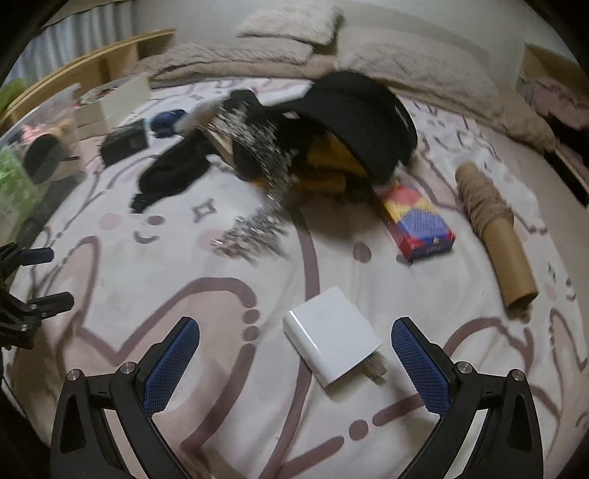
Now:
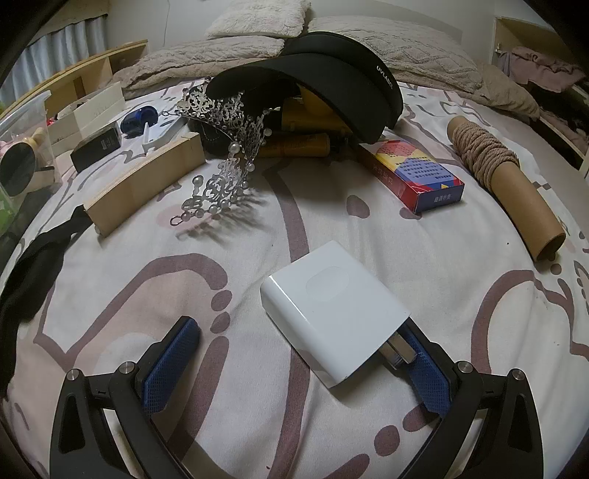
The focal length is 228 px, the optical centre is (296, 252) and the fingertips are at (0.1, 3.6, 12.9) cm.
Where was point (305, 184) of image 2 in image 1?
[321, 222]
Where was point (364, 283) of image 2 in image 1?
[354, 319]
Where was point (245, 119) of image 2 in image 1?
[274, 149]
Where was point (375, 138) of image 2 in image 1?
[387, 178]
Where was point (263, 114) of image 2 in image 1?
[292, 153]
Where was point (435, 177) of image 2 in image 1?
[430, 231]
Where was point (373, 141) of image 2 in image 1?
[385, 182]
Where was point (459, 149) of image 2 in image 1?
[462, 195]
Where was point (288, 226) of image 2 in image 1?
[304, 261]
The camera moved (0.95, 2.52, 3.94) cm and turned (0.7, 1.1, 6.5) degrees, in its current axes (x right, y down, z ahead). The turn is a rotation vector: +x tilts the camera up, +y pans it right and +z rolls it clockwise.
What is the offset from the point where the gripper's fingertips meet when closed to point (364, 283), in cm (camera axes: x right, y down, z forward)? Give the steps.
Match in image 1: (354, 319)
Lens distortion: too large to triangulate
Estimated depth ≈ 9.0 cm
Right of the camera = (x − centre x) × depth / focal length = (364 − 296) × 9.0 / 228 = 2.7 cm
Down from the camera = (y − centre y) × depth / focal length = (283 − 252) × 9.0 / 228 = 1.2 cm
From the fingertips = (right, down, depth) − fingertips = (2.7, 1.2, 9.0) − (0.1, 3.6, 12.9) = (2.6, -2.4, -3.9) cm
Between the fingers? no
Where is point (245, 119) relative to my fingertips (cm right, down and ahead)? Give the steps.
Match in image 1: (274, 149)
Lens distortion: too large to triangulate
Estimated depth ≈ 17.9 cm
Right of the camera ≈ -4.7 cm
Down from the camera ≈ -12.2 cm
From the fingertips = (right, down, depth) − fingertips = (-4.7, -12.2, 17.9) − (0.1, 3.6, 12.9) = (-4.8, -15.8, 5.0) cm
Between the fingers? no
